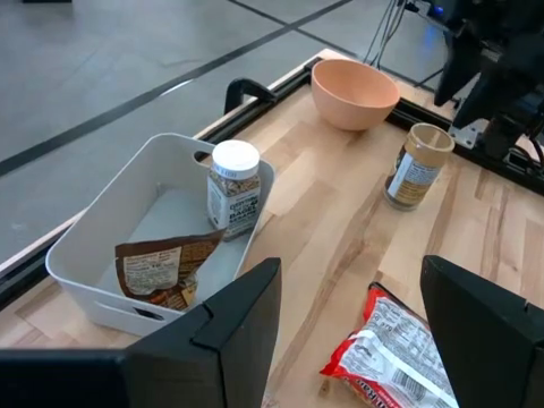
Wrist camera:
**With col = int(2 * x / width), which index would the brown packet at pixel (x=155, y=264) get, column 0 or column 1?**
Column 0

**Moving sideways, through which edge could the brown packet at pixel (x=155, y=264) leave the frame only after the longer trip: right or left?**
Right

